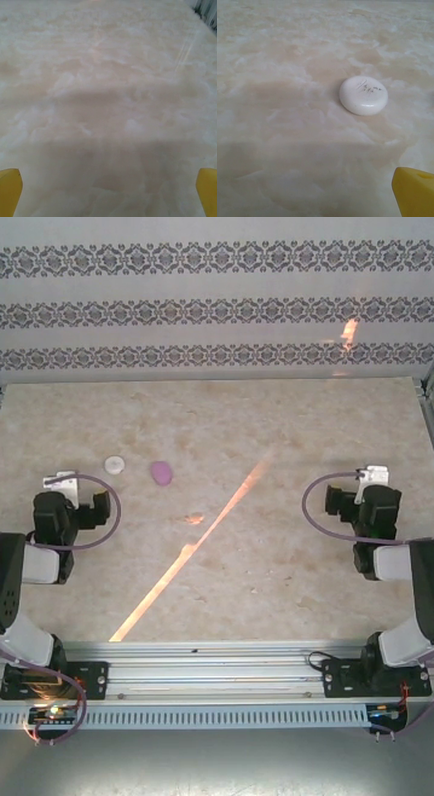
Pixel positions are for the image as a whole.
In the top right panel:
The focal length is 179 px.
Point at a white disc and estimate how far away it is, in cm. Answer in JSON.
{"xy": [363, 95], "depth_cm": 17.6}
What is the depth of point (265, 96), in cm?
20.2
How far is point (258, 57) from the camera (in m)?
0.247
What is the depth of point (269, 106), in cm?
19.2
